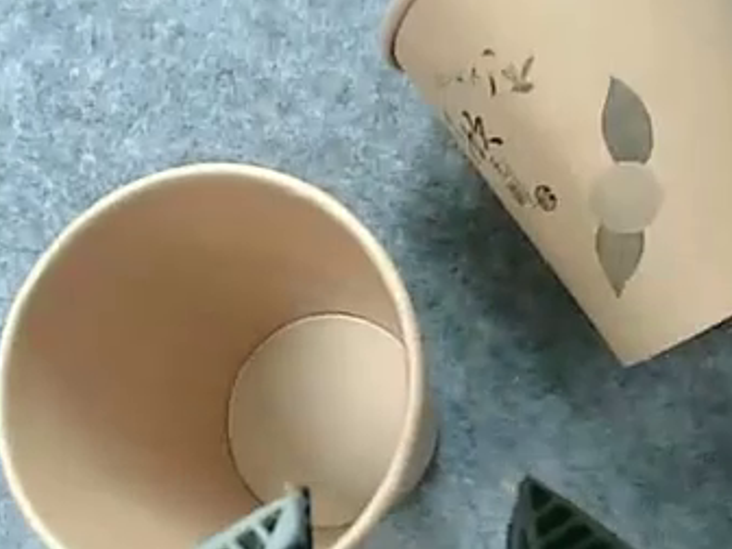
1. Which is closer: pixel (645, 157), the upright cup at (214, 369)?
pixel (645, 157)
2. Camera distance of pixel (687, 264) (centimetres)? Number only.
17.9
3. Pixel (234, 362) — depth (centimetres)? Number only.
23.9
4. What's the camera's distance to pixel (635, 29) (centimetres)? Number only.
17.3
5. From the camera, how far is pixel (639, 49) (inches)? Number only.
6.9
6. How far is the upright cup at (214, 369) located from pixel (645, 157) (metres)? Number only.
0.111
